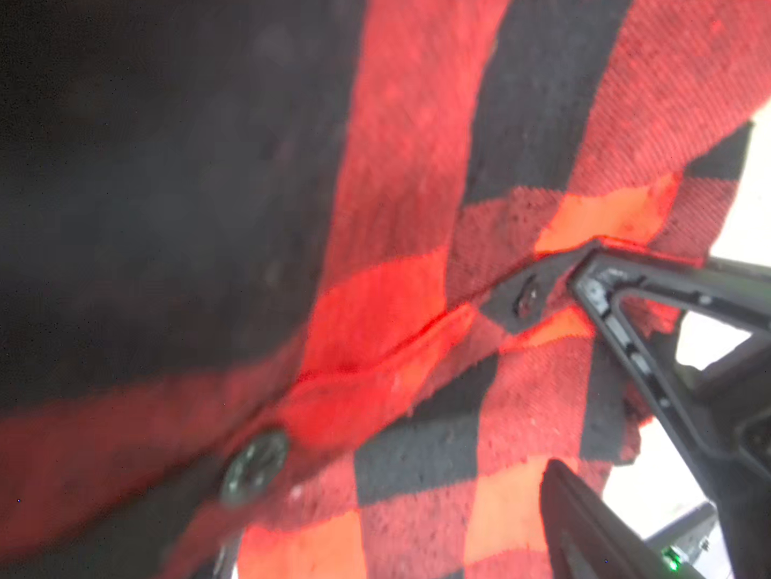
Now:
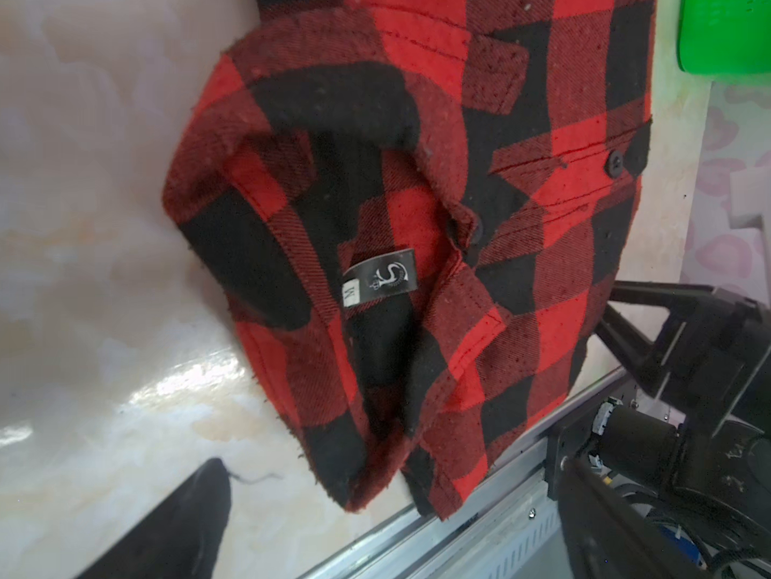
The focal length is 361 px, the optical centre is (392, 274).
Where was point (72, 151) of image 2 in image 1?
out of view
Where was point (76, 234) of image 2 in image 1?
out of view
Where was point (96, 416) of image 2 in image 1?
out of view
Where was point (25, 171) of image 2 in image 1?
out of view
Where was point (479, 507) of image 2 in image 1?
out of view
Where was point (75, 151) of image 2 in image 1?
out of view
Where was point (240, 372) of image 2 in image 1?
out of view
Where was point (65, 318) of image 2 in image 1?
out of view
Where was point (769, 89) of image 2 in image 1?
out of view
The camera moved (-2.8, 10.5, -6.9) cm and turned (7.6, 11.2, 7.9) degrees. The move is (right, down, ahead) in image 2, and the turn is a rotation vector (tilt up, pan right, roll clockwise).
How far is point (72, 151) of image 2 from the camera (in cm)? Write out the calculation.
Match in image 1: out of view, so can't triangulate
Estimated depth ~ 10.7 cm
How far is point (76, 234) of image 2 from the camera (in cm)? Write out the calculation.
Match in image 1: out of view, so can't triangulate
Estimated depth ~ 11.0 cm
